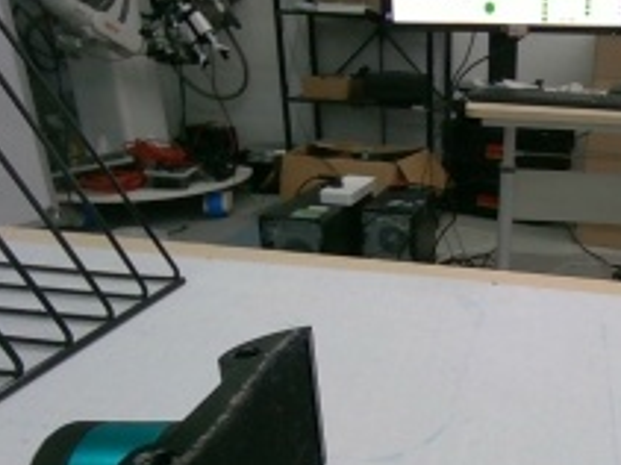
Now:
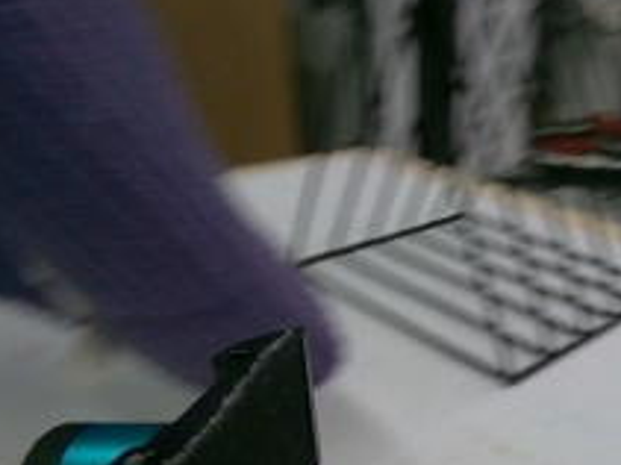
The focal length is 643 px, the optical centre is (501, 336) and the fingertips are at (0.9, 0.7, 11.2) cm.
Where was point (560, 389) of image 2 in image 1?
[41, 404]
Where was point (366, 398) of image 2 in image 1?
out of view
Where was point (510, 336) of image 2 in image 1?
out of view
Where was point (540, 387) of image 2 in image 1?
[12, 408]
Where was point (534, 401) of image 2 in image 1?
[4, 424]
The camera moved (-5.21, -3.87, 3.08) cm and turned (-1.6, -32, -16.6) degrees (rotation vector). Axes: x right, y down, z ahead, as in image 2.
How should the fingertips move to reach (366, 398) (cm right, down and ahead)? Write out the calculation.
In image 1: out of view, so can't triangulate
Estimated depth ~ 29.4 cm
Right of the camera = (x - centre x) * depth / focal length = (366 - 501) * 29.4 / 643 = -6.2 cm
Down from the camera = (y - centre y) * depth / focal length = (398 - 336) * 29.4 / 643 = 2.8 cm
From the fingertips = (right, down, depth) - fingertips = (-6.2, 2.8, 29.4) - (0.9, 0.7, 11.2) = (-7.1, 2.1, 18.2) cm
Between the fingers? no
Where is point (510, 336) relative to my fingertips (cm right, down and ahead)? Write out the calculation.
In image 1: out of view, so can't triangulate
Estimated depth ~ 35.0 cm
Right of the camera = (x - centre x) * depth / focal length = (510 - 501) * 35.0 / 643 = 0.5 cm
Down from the camera = (y - centre y) * depth / focal length = (336 - 336) * 35.0 / 643 = 0.0 cm
From the fingertips = (right, down, depth) - fingertips = (0.5, 0.0, 35.0) - (0.9, 0.7, 11.2) = (-0.4, -0.7, 23.8) cm
Between the fingers? no
